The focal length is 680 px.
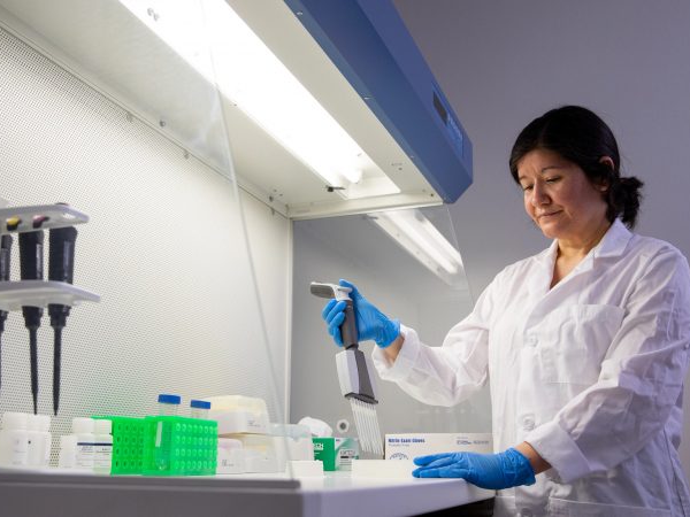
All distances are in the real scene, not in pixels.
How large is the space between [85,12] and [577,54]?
2.26 metres

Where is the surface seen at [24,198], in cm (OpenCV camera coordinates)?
(-49, -9, 101)

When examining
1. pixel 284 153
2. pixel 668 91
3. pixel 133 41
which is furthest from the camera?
pixel 668 91

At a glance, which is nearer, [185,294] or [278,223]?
[185,294]

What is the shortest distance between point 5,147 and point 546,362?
1125 millimetres

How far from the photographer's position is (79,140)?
44.4 inches

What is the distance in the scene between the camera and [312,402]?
1788 mm

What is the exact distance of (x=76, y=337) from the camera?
0.99 metres

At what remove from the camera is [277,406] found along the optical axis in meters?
0.80

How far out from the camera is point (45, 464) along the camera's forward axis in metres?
0.90

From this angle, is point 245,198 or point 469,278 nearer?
point 245,198

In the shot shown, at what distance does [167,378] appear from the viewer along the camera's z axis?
115 cm

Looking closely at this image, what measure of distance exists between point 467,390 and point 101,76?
1139 mm

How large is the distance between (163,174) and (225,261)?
28 cm

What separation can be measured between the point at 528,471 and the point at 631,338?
0.36 m

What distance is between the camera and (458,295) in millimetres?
1953

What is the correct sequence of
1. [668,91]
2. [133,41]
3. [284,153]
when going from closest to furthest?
1. [133,41]
2. [284,153]
3. [668,91]

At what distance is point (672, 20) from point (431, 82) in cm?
156

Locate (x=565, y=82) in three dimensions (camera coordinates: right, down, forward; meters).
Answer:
(0.89, -0.71, 2.77)

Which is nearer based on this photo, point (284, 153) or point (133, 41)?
point (133, 41)

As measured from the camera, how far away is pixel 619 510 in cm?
132

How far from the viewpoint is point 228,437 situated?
1023 mm

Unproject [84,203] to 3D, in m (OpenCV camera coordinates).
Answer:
(-0.40, -0.08, 1.04)
